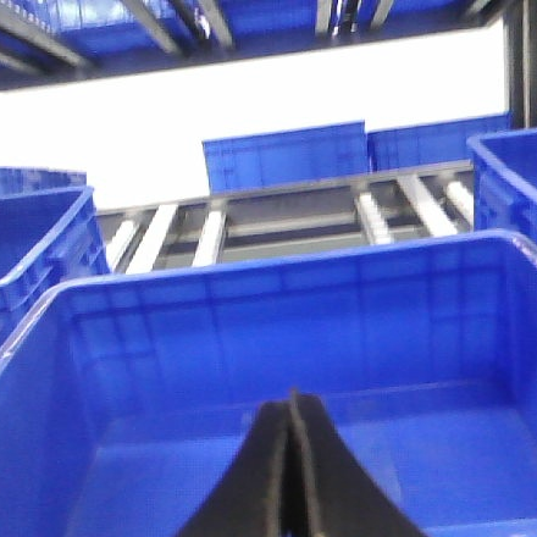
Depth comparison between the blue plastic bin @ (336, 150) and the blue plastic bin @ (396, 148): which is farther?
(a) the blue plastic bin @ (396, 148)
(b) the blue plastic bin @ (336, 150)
a
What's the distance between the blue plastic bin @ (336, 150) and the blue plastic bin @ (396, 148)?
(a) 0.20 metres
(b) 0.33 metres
b
